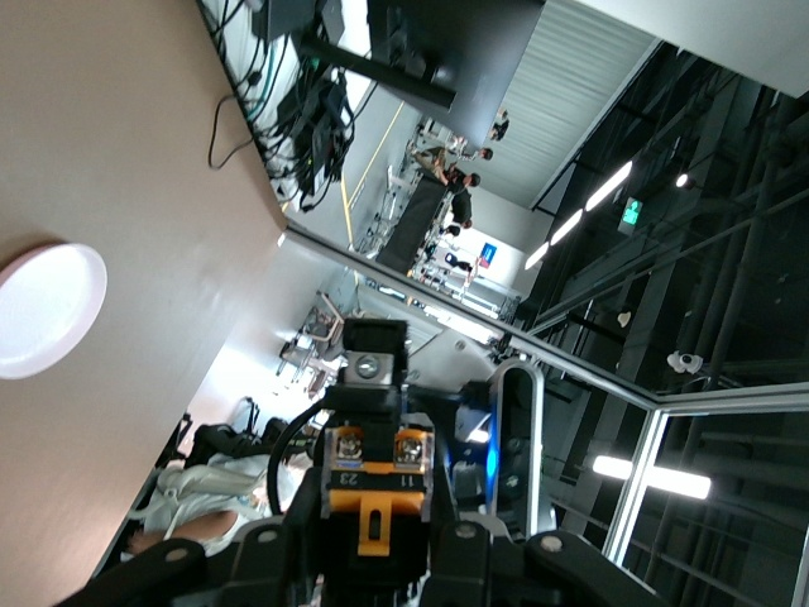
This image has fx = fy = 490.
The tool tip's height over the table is 45.3 centimetres.
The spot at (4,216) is 0.0 centimetres above the table.
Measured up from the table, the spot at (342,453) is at 43.7 centimetres.
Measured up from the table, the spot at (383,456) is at 44.8 centimetres.
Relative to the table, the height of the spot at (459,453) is 50.1 centimetres.
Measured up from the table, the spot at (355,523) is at 44.8 centimetres.
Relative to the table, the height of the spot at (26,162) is 0.0 centimetres.
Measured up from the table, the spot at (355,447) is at 43.9 centimetres.
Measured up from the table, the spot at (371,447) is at 44.3 centimetres.
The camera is 44.0 centimetres above the table.
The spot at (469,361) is 48.5 centimetres above the table.
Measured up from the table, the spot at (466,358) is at 48.3 centimetres.
